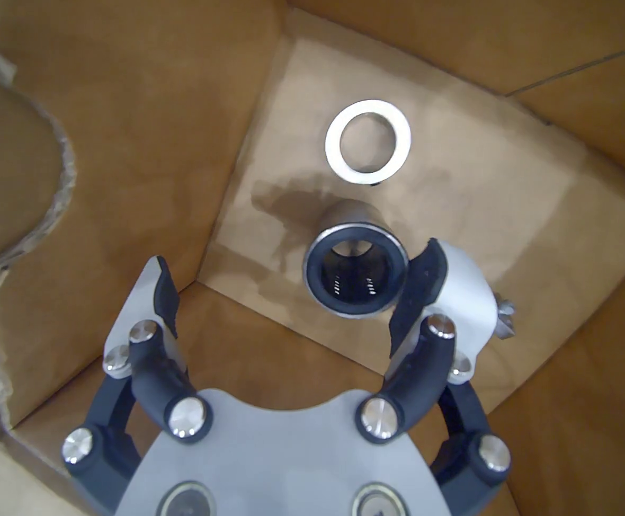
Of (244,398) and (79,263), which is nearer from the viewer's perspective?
(79,263)

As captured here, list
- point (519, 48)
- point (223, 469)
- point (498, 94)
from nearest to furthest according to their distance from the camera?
point (223, 469) < point (519, 48) < point (498, 94)

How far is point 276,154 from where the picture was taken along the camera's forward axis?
17.2 cm

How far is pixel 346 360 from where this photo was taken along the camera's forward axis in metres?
0.224

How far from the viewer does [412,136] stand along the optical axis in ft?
0.520

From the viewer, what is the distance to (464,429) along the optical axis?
0.074 meters

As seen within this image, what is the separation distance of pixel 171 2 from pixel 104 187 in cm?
6.6

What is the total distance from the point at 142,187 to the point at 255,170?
0.299 ft

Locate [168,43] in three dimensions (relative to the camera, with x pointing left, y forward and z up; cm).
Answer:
(5.0, 7.5, 7.3)

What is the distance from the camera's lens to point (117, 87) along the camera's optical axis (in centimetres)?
6.7

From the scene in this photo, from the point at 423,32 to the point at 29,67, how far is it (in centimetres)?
15.7

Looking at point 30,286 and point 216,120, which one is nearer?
point 30,286

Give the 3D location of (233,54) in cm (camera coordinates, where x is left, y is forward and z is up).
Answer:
(3.9, 11.1, 9.8)

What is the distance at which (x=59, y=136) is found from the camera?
0.059m

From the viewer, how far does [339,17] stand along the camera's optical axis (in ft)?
0.436

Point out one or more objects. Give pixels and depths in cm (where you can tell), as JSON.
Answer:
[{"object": "metal sleeve", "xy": [356, 215]}, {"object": "ring", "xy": [368, 142]}, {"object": "metal bearing", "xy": [357, 270]}, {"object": "box", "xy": [126, 106], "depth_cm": 7.3}]

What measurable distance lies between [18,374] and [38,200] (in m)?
0.069

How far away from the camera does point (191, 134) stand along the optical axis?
0.112 metres
